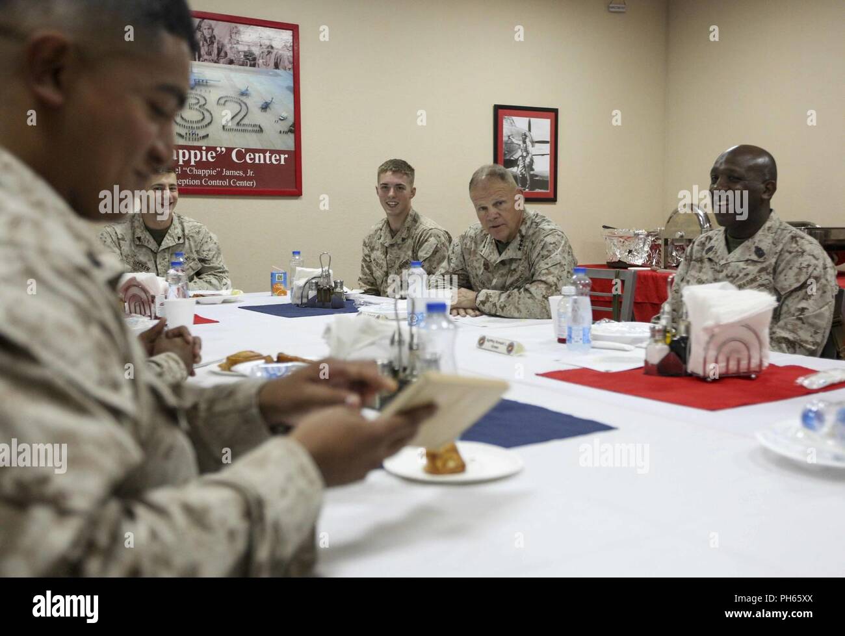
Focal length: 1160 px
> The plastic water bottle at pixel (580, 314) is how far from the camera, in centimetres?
Close to 285.0cm.
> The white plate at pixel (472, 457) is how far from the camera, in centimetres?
Close to 189.7cm.
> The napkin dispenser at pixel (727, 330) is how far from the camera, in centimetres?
Close to 242.8cm.
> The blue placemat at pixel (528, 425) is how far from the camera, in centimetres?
Close to 210.5cm.
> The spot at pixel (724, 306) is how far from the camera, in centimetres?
Close to 242.8cm.
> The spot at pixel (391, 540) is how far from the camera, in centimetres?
Close to 167.5cm.
